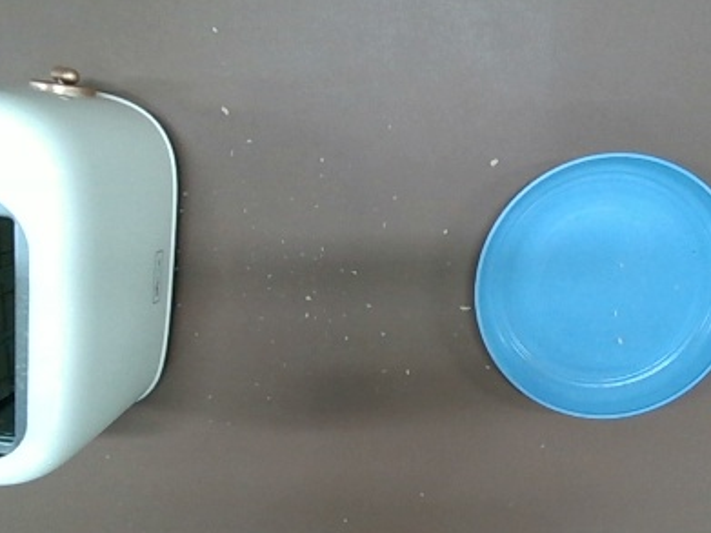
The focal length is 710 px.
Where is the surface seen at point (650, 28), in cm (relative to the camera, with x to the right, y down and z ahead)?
(20.6, -16.7, 48.2)

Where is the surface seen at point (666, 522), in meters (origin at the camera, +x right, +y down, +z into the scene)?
(0.259, 0.214, 0.552)

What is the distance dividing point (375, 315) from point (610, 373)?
187 millimetres

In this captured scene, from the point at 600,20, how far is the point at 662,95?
69 millimetres

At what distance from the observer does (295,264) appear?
541 millimetres

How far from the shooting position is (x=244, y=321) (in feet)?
1.82

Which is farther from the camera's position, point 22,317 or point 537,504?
point 537,504

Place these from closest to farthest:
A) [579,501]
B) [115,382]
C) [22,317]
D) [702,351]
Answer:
[22,317], [115,382], [702,351], [579,501]

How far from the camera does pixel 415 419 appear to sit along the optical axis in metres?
0.56

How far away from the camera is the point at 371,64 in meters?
0.51

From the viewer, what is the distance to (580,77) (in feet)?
1.62

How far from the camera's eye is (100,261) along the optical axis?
41.9 cm

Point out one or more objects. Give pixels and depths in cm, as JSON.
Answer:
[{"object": "white toaster", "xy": [84, 257], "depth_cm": 40.2}, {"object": "blue plate", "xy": [613, 284], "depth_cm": 51.3}]

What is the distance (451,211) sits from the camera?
521mm

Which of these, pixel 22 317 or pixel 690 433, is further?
pixel 690 433

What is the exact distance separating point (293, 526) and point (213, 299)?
20.3 centimetres

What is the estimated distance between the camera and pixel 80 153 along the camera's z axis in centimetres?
40.1

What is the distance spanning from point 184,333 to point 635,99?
1.247ft
